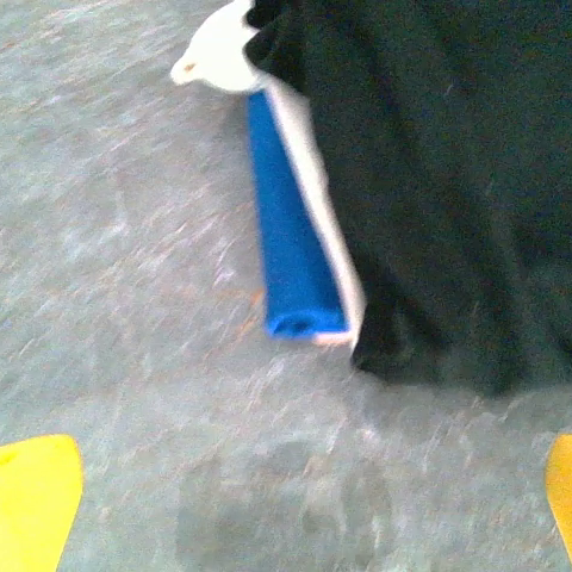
Would moving the gripper 0.4 m in its pointing direction leave it still before the white lid located at (218, 61)?
Nope
Would moving the gripper 0.3 m in its pointing direction leave it still before the blue t-shirt located at (290, 228)?
Nope
teleop check: sideways distance from claw to the blue t-shirt located at (290, 228)?
0.010 m left
Move the jaws to point at the white lid located at (218, 61): how far each way?
0.046 m left, 0.070 m up
